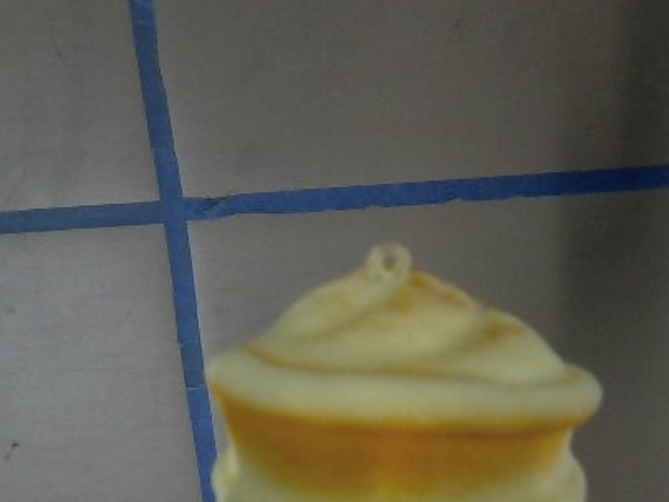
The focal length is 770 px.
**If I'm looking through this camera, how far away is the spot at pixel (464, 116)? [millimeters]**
323

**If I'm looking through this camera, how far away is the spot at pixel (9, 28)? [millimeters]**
318

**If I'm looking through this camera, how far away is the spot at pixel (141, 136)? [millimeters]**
328

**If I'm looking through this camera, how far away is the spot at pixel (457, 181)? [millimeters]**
330

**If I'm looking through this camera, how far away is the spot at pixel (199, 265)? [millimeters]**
342

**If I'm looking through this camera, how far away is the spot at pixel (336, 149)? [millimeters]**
327

